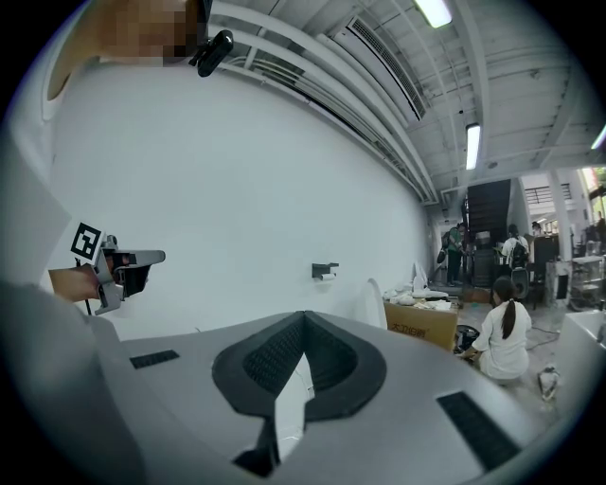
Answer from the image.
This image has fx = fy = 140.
how about the white wall at x=237, y=188, is it farther than 30 centimetres from the camera
A) Yes
B) No
A) Yes
How far off is the point at x=258, y=286 from whoever took this picture?
A) 33.9 centimetres
B) 74.3 centimetres
C) 15.5 centimetres
D) 162.6 centimetres
B) 74.3 centimetres
Depth reading at the point at x=379, y=320?
A) 109.0 centimetres
B) 199.0 centimetres
A) 109.0 centimetres
